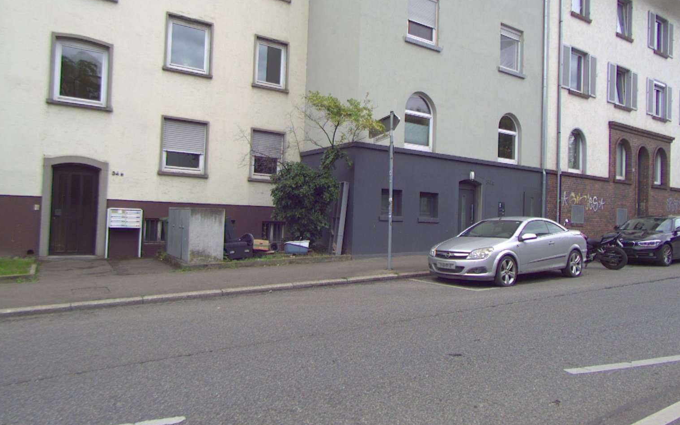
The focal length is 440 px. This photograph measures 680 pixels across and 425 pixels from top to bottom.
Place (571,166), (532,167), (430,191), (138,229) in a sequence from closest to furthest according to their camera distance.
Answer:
1. (138,229)
2. (430,191)
3. (532,167)
4. (571,166)

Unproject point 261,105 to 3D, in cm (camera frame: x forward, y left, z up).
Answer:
(1391, 255, 331)

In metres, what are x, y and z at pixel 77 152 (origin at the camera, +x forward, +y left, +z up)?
(10.96, 6.84, 1.49)

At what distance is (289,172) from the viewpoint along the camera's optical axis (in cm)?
1130

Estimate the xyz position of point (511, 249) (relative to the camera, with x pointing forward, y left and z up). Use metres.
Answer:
(9.54, -3.56, -0.73)

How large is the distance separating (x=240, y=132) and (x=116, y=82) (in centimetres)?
373

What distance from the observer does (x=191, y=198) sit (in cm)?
1276

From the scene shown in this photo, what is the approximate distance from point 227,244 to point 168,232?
180 centimetres

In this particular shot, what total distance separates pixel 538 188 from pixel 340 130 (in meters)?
8.80

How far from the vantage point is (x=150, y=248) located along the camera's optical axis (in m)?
12.2

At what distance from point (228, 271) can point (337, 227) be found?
12.5 ft

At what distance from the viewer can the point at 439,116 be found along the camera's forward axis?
559 inches

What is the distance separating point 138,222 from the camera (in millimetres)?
11746

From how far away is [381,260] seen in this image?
11663 mm

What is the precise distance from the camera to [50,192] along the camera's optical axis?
10.9 m

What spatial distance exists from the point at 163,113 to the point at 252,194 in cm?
354

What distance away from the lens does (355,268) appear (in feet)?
33.6

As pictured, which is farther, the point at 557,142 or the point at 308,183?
the point at 557,142

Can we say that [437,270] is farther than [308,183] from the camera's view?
No

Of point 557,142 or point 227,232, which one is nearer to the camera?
point 227,232

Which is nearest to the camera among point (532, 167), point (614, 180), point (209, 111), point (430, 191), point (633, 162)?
point (209, 111)

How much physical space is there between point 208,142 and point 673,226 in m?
14.1

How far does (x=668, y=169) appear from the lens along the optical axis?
23729 mm
